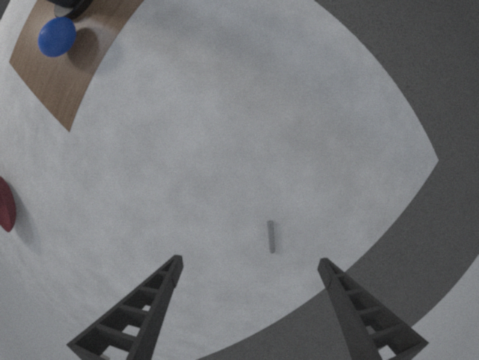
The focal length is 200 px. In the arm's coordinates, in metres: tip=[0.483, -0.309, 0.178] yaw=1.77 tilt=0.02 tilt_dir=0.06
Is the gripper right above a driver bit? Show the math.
Driver bit: pixel (271, 236)
Where the gripper would land: (249, 200)
Gap right in the picture ≈ 0.031 m
Gap up in the picture ≈ -0.046 m
Picture right, in the arm's axes = (cos(yaw), sin(yaw)) = (cos(1.77), sin(1.77)) = (-0.198, 0.980)
Picture up, in the arm's axes = (-sin(yaw), cos(yaw)) = (-0.980, -0.198)
Move = gap right × picture right + gap up × picture up = 0.031 × (-0.198, 0.980) + (-0.046) × (-0.980, -0.198) = (0.039, 0.039) m
New position = tip + move = (0.483, -0.309) + (0.039, 0.039) = (0.522, -0.270) m
Distance to move = √(0.039² + 0.039²) = 0.055 m
Lined up (within 0.02 m)? 0.055 ≥ 0.02, so no
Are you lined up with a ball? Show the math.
Ball: pixel (63, 40)
Where the gripper would land: (249, 200)
Gap right in the picture ≈ -0.244 m
Gap up in the picture ≈ 0.218 m
Picture right, in the arm's axes = (cos(yaw), sin(yaw)) = (cos(1.77), sin(1.77)) = (-0.198, 0.980)
Picture up, in the arm's axes = (-sin(yaw), cos(yaw)) = (-0.980, -0.198)
Move = gap right × picture right + gap up × picture up = -0.244 × (-0.198, 0.980) + 0.218 × (-0.980, -0.198) = (-0.165, -0.282) m
New position = tip + move = (0.483, -0.309) + (-0.165, -0.282) = (0.318, -0.591) m
Distance to move = √((-0.165)² + (-0.282)²) = 0.327 m
Lined up (within 0.02 m)? 0.327 ≥ 0.02, so no
